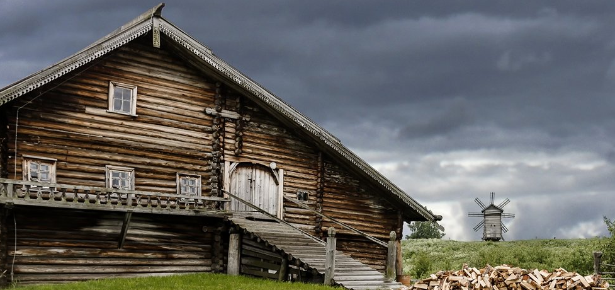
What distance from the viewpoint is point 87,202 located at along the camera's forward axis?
23.6 metres

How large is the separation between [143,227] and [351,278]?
8.01 meters

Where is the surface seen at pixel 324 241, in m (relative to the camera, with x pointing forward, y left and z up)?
(32.04, -0.76, -4.30)

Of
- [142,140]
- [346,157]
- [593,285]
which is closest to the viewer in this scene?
[593,285]

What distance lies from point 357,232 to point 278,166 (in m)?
5.00

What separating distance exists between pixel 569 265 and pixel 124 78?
2580cm

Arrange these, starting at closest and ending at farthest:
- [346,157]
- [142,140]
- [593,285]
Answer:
1. [593,285]
2. [142,140]
3. [346,157]

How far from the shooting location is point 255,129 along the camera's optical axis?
30561 mm

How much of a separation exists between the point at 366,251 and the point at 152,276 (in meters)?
11.8

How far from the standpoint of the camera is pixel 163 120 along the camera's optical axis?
27.8 metres

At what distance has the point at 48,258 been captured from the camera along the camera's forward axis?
2438cm

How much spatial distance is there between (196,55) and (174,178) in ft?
16.1

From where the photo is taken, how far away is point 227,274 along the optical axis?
27.2 metres

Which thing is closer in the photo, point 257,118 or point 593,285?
point 593,285

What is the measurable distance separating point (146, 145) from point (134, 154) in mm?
575

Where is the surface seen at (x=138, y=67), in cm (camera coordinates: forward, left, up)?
(2739, 656, 301)

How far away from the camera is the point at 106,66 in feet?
87.0

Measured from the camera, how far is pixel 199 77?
2916 cm

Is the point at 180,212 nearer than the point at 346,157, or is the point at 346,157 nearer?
the point at 180,212

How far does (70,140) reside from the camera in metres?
25.2

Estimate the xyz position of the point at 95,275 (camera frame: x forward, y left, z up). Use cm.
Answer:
(2533, 756, -465)

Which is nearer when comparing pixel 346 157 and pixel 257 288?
pixel 257 288

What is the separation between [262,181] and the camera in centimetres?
3061
